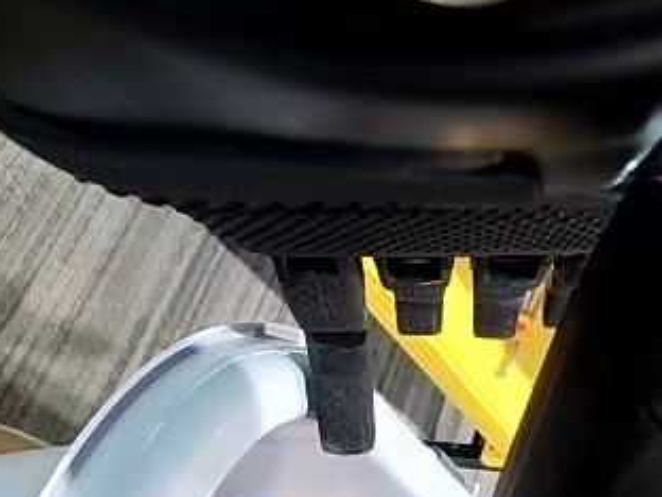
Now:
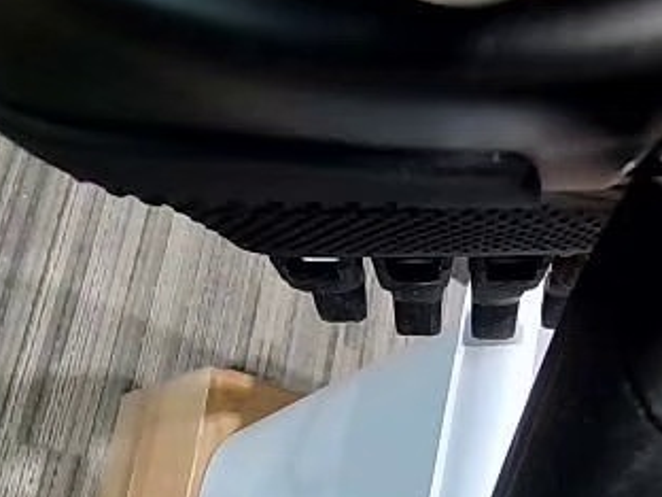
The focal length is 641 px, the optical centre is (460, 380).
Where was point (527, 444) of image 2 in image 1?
on the gripper
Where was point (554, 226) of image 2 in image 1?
on the gripper
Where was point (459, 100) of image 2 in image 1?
on the gripper
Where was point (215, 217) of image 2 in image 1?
on the gripper
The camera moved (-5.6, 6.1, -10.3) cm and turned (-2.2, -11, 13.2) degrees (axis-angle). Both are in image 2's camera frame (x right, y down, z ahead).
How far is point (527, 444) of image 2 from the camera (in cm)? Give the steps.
In image 1: it moves with the camera, so can't triangulate
Depth ≈ 6.5 cm
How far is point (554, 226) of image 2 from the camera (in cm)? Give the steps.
In image 1: it moves with the camera, so can't triangulate
Depth ≈ 8.5 cm
